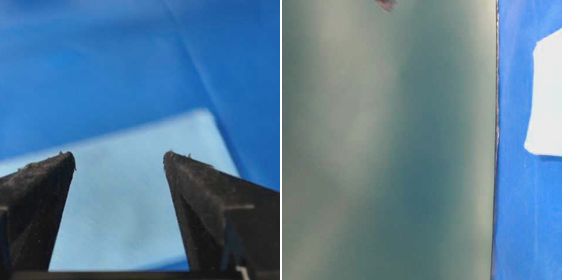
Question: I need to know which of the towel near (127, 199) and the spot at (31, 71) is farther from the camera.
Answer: spot at (31, 71)

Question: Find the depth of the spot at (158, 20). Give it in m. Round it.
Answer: 0.53

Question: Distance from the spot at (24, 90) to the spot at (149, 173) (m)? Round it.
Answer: 0.20

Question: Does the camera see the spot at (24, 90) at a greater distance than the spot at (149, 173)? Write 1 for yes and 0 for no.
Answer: 1

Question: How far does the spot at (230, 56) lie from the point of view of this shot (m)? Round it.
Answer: 0.48

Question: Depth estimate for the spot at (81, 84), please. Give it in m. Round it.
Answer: 0.47

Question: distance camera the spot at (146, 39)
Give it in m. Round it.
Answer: 0.51

